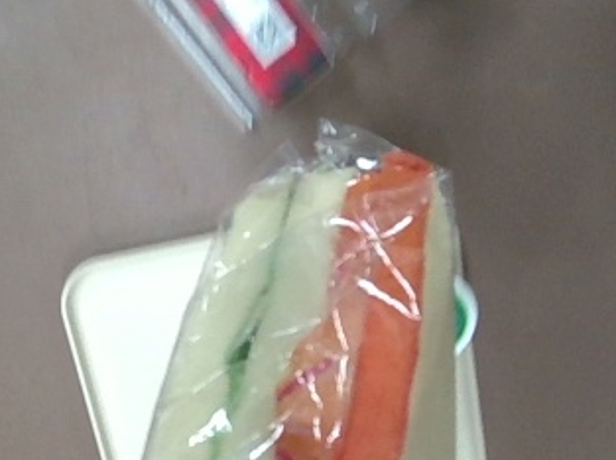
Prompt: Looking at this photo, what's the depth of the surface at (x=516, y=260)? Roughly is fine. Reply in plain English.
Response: That's 519 millimeters.

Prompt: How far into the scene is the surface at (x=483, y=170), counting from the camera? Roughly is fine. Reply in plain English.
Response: It's 507 millimeters away.

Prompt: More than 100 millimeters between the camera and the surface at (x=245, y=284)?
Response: Yes

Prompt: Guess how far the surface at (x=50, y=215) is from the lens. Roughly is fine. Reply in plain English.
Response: About 495 millimeters from the camera.

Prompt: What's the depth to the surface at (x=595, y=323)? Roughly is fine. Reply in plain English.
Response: Its depth is about 531 millimeters.

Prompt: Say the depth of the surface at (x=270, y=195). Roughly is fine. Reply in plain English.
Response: The surface at (x=270, y=195) sits about 184 millimeters away.

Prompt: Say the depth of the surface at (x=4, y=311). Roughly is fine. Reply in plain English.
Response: About 503 millimeters.

